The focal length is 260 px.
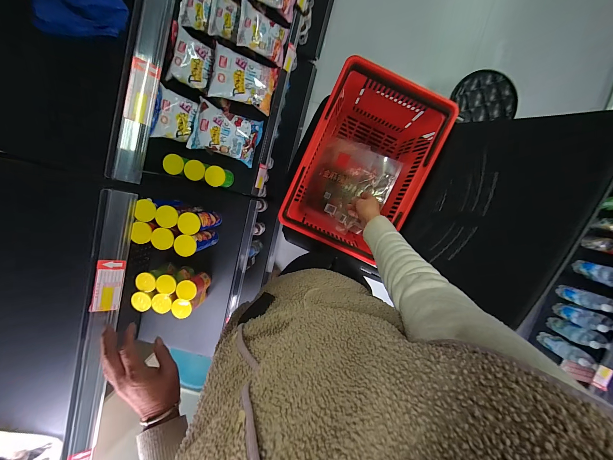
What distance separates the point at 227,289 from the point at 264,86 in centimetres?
77.4

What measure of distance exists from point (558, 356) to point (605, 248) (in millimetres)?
553

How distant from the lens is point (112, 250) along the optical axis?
1.439ft

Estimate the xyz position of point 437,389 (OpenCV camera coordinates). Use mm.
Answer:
(89, 109, 177)

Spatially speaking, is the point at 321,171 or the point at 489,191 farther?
the point at 321,171

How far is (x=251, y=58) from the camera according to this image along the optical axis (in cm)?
89.9

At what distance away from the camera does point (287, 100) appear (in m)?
1.225

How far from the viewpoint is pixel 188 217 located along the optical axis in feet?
2.635

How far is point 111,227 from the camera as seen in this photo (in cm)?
43.3

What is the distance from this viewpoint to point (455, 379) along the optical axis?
0.176 meters

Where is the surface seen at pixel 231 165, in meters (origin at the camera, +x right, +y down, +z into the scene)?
(-0.280, -0.242, 0.966)

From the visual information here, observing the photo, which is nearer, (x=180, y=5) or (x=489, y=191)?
(x=489, y=191)

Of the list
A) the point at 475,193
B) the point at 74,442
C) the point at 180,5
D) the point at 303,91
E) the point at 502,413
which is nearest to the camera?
the point at 502,413

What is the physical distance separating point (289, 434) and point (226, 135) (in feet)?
2.908

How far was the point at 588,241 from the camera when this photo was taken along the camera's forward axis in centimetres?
125.3

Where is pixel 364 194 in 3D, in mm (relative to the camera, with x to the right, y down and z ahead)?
(167, -103, 752)

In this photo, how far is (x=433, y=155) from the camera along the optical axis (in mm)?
687

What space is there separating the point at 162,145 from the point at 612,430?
1.034m

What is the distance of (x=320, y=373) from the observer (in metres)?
0.239

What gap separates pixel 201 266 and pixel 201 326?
237 mm

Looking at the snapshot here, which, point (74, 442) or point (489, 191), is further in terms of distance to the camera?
point (489, 191)

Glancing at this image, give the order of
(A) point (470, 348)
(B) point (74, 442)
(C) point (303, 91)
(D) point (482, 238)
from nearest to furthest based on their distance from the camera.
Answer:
(A) point (470, 348) → (B) point (74, 442) → (D) point (482, 238) → (C) point (303, 91)

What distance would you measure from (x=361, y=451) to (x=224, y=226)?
95.9cm
